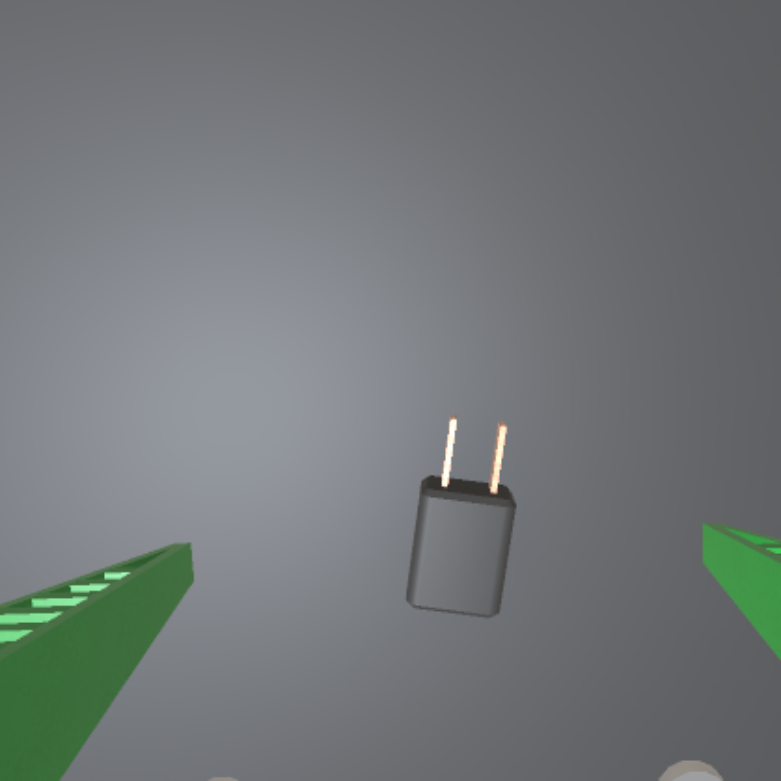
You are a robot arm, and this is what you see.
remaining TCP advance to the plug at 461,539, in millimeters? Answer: approx. 29 mm
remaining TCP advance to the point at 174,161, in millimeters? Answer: approx. 45 mm
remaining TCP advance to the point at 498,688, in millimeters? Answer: approx. 47 mm
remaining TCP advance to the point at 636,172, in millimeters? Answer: approx. 44 mm
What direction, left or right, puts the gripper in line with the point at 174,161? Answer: left
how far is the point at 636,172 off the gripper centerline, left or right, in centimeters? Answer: 4.9 cm right
